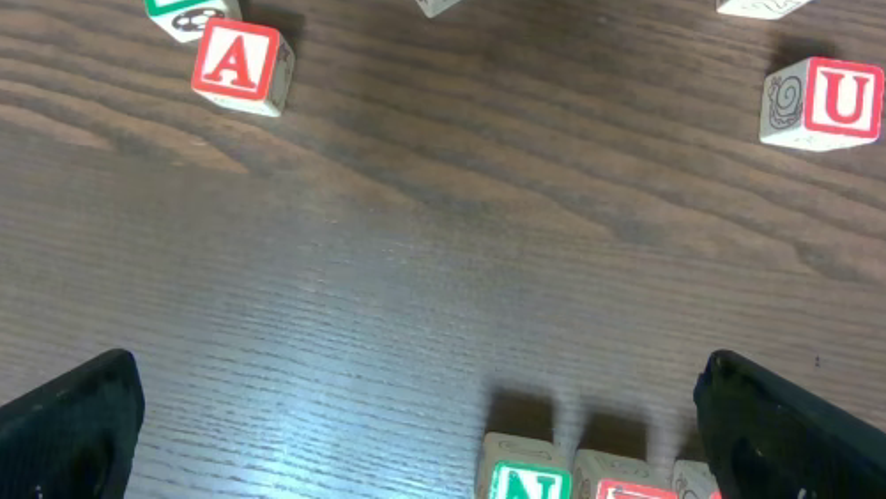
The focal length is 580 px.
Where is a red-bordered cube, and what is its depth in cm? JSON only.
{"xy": [243, 68], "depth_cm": 22.2}
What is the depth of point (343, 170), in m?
0.251
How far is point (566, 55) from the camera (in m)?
0.255
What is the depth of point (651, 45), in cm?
25.5
